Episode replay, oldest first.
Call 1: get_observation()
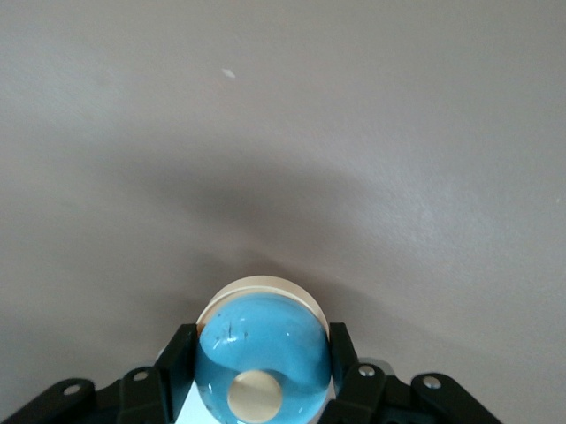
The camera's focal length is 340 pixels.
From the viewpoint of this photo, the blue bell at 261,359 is 0.13 metres away.
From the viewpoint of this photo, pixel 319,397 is 0.13 metres away.
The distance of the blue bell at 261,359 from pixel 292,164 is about 0.12 metres.
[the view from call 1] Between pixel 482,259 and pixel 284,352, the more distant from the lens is pixel 482,259.
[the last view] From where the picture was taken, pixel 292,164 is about 0.21 metres away.
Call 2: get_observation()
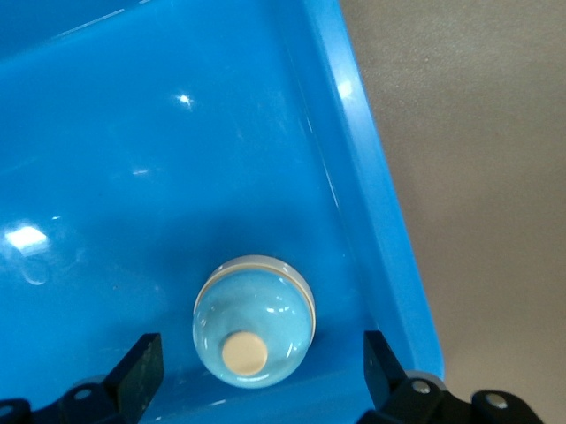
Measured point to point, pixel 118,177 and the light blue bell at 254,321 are 0.10 metres apart.
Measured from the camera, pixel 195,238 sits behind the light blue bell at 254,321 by 0.03 metres.
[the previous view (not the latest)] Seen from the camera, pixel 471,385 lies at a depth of 0.20 metres.
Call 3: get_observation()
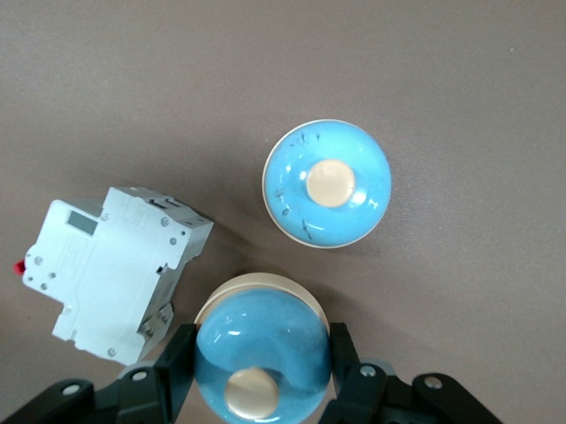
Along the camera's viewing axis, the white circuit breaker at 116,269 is 0.16 metres out.
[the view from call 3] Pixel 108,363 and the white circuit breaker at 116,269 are 0.08 metres apart.
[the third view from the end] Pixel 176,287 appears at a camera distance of 0.22 metres.
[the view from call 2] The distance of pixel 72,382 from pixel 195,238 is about 0.12 metres.
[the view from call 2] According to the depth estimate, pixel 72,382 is 0.20 metres from the camera.
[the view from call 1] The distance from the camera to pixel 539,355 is 0.20 metres.
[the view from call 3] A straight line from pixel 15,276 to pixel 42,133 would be 0.08 metres long.
